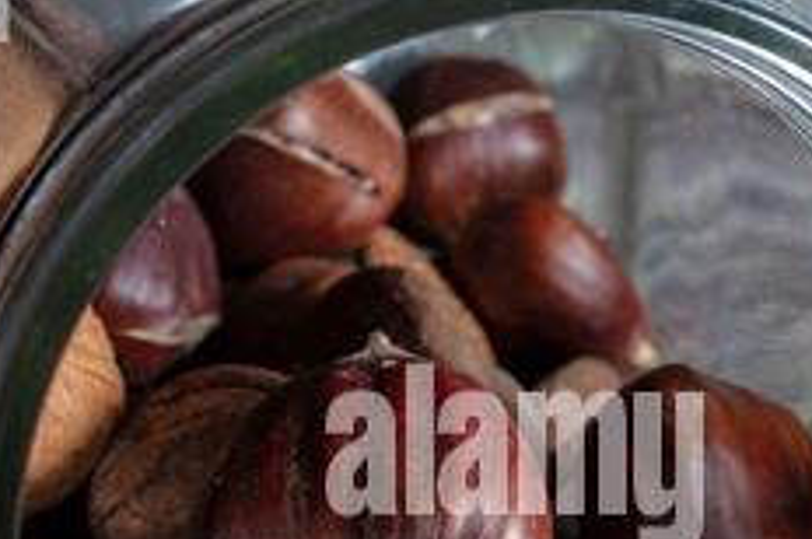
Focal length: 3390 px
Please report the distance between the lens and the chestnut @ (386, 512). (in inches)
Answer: Around 13.4 inches.
